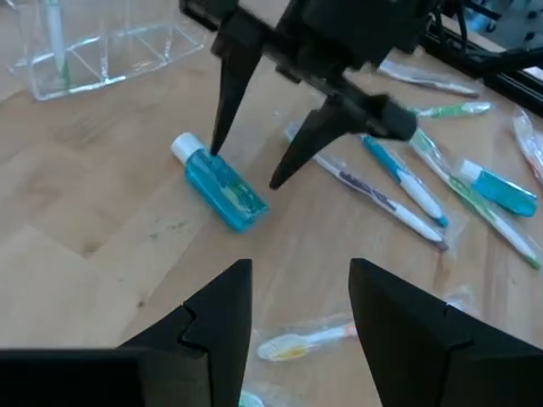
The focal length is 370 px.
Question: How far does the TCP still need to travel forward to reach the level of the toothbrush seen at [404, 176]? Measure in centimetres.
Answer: Close to 25.0 cm.

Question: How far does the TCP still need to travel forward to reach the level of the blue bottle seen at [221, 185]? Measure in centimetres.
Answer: Close to 16.8 cm.

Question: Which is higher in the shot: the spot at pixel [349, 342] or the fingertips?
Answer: The fingertips are higher in the shot.

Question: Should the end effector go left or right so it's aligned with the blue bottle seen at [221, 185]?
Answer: My answer: left.

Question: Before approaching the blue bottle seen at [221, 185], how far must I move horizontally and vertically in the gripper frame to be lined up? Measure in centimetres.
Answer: The gripper should go 4.4 cm to the left and 2.4 cm down.

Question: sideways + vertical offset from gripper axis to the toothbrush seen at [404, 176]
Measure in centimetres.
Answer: The sideways and vertical offset from the gripper's axis to the toothbrush seen at [404, 176] is 12.4 cm to the right and 3.8 cm down.

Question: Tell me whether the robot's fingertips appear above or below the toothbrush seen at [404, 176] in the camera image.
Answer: The robot's fingertips appear below the toothbrush seen at [404, 176] in the camera image.

